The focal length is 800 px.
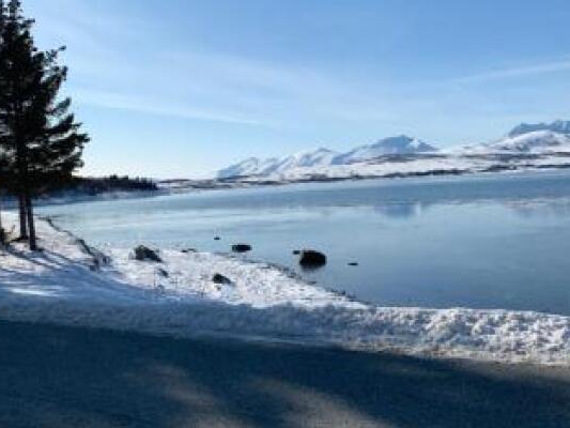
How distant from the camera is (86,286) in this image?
2474 centimetres

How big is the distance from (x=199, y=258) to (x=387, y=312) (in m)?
29.7

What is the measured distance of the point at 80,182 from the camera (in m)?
36.9

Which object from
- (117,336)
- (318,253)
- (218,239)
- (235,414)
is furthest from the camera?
(218,239)

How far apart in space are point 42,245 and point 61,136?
4858 millimetres

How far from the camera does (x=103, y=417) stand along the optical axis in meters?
8.70

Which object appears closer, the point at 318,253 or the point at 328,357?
the point at 328,357

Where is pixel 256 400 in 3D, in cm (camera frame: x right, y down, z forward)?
(-33, 213, 916)

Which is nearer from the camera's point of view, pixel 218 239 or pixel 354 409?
pixel 354 409

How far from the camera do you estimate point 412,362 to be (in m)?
10.6

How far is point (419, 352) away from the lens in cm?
1118

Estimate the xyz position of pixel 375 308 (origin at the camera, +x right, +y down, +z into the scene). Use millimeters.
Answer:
(1521, 1585, 13505)

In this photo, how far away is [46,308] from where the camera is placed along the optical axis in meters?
15.4

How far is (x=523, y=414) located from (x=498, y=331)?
12.2ft

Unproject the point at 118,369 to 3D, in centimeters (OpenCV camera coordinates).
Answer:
(-226, 211, 1084)

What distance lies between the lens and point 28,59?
33668 mm

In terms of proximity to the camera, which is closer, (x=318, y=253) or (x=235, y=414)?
(x=235, y=414)

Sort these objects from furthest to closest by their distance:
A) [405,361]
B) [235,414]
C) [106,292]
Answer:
[106,292] → [405,361] → [235,414]

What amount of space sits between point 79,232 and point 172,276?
128ft

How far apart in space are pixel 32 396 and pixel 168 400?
1722mm

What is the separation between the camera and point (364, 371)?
33.6 feet

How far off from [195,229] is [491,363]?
62021 millimetres

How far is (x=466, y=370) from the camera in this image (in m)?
10.1
